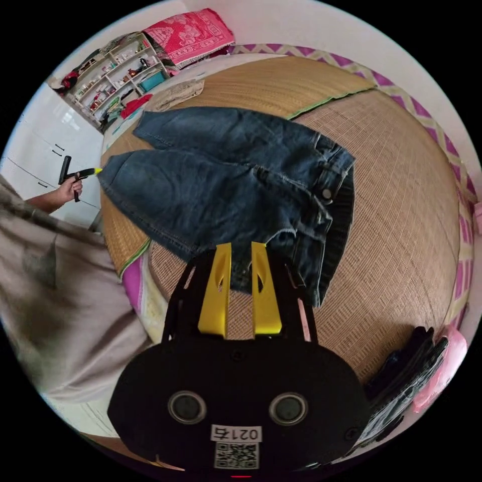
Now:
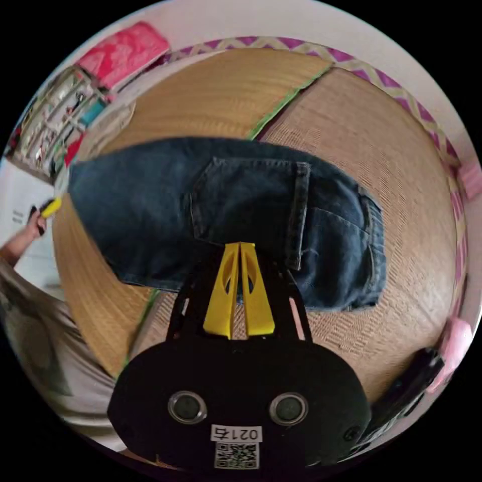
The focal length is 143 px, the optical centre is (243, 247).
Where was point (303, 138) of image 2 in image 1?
[323, 125]
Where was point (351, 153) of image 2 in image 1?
[356, 140]
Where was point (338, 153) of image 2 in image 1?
[346, 138]
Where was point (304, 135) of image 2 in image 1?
[324, 123]
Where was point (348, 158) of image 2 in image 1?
[352, 142]
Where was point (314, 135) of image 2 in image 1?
[332, 125]
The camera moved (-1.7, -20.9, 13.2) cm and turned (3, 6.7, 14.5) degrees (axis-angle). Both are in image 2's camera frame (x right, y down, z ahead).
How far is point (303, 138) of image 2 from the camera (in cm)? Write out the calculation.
Same point in image 1: (323, 125)
Lens distortion: too large to triangulate
Estimated depth ≈ 27.5 cm
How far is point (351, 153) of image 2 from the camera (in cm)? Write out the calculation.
Same point in image 1: (356, 140)
Lens distortion: too large to triangulate
Estimated depth ≈ 25.7 cm
